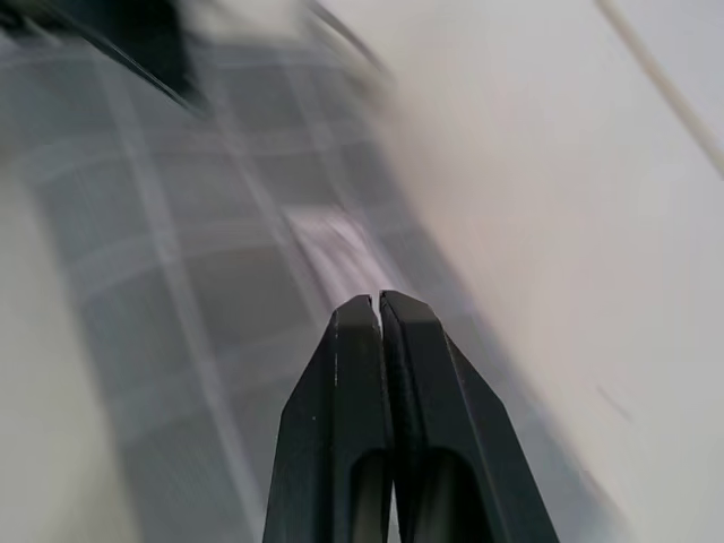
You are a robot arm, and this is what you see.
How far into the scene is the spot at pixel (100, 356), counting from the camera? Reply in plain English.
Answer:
Estimated at 13.8 cm.
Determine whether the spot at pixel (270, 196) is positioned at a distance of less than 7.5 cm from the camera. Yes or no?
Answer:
no
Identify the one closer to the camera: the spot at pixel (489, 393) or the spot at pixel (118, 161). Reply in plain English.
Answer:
The spot at pixel (489, 393) sits closer.
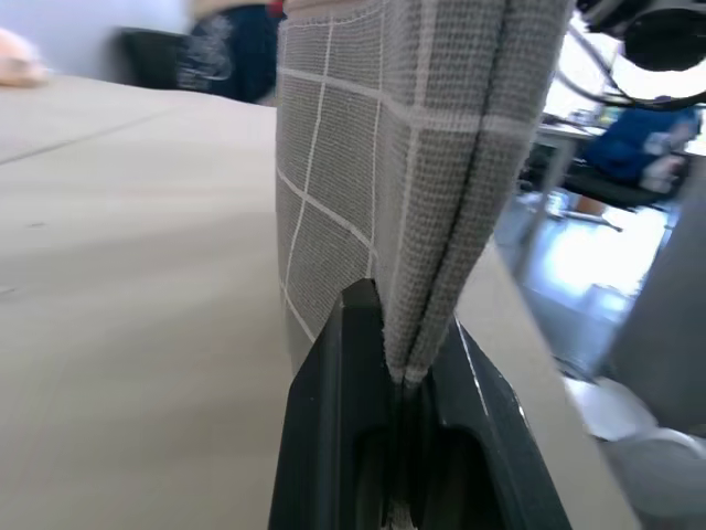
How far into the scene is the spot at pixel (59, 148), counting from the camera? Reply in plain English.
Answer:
Estimated at 39.8 cm.
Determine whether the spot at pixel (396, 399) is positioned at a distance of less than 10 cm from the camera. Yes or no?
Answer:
yes
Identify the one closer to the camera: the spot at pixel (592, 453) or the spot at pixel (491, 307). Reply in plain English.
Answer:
The spot at pixel (592, 453) sits closer.
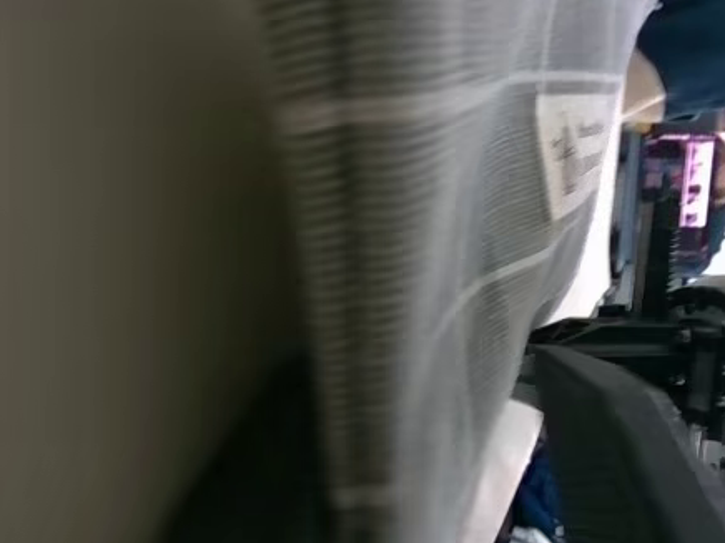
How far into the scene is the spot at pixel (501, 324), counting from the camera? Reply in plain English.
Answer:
Estimated at 12.4 cm.
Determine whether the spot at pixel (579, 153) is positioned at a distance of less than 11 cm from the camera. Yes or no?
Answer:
no
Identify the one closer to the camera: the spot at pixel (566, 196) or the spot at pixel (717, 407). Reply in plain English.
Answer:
The spot at pixel (566, 196) sits closer.
